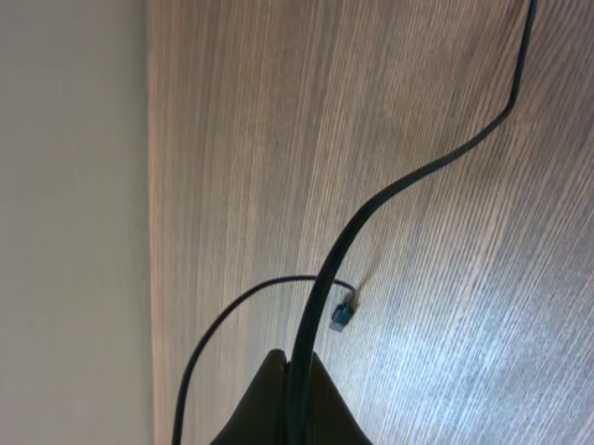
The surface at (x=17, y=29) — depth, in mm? 341 millimetres
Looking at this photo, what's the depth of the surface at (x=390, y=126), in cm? 28.4 centimetres
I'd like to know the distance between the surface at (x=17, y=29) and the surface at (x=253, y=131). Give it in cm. 22.0 centimetres
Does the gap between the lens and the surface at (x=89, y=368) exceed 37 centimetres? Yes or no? Yes
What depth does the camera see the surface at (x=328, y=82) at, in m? 0.305 metres
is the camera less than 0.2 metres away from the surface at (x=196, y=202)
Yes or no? No
